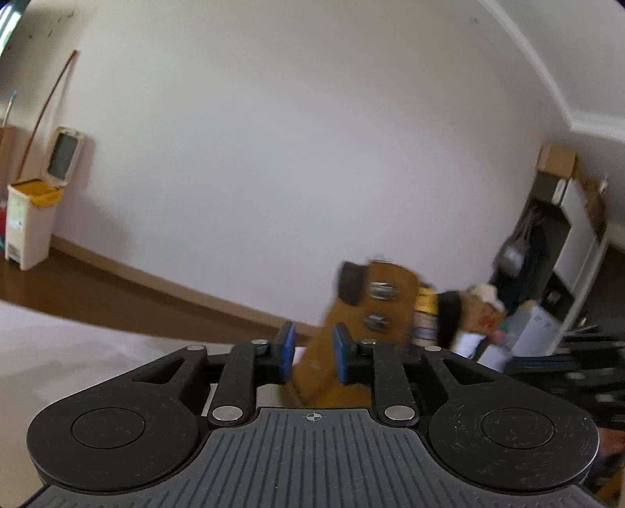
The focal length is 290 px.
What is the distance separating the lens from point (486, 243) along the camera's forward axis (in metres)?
2.029

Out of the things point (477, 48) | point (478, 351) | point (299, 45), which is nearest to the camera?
point (299, 45)

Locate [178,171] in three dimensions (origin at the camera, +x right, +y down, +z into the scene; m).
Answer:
(-0.644, -0.411, 1.260)

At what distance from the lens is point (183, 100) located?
1.139m

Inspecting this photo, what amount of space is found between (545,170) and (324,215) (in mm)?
2034

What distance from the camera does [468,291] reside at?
206.4 cm

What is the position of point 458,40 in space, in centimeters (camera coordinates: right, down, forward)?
(96.4, -143.0, 134.5)

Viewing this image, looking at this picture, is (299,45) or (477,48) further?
(477,48)

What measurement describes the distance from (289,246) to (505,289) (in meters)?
1.912

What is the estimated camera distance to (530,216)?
79.36 inches

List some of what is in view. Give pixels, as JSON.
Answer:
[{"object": "white pedal bin", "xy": [31, 219]}]

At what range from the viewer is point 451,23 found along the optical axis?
50.49 inches

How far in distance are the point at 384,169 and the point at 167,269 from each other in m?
1.313

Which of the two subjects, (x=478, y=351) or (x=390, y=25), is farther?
(x=478, y=351)

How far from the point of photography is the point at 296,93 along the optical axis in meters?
1.286

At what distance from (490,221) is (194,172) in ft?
6.792

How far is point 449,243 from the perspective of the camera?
6.250ft

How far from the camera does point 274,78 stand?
4.023 ft
